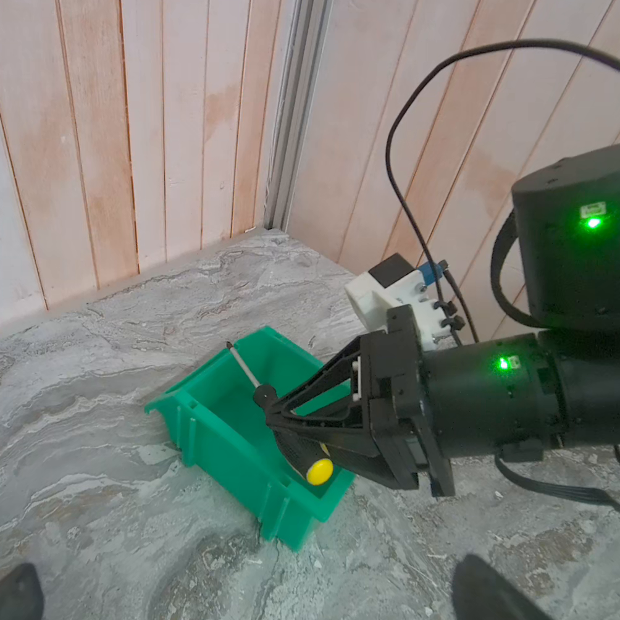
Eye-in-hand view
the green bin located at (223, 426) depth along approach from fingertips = 18.4 cm.
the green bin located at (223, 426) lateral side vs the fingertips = Left.
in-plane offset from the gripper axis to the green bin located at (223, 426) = Left: 2.1 cm, down: 10.7 cm.
